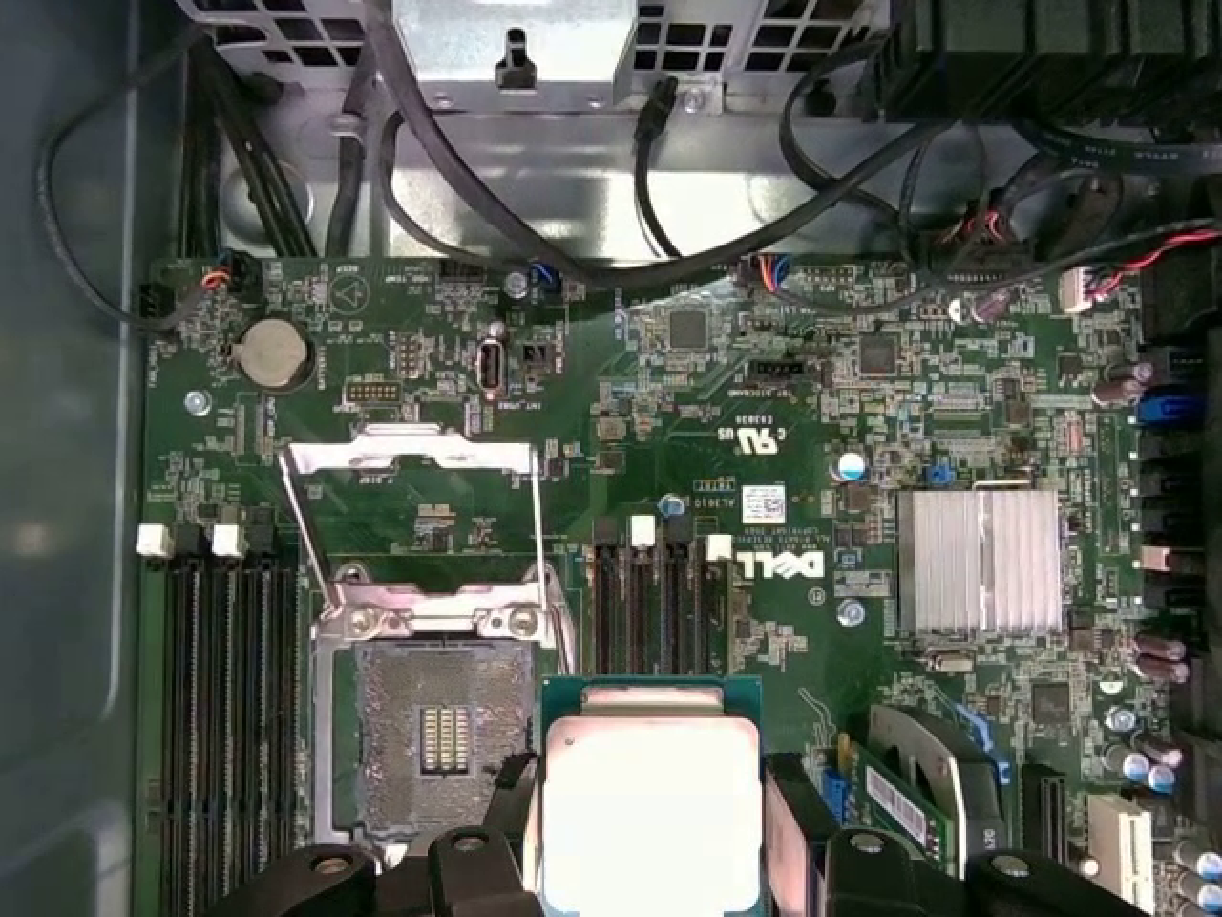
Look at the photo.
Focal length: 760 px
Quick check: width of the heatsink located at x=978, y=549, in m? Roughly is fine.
0.05 m

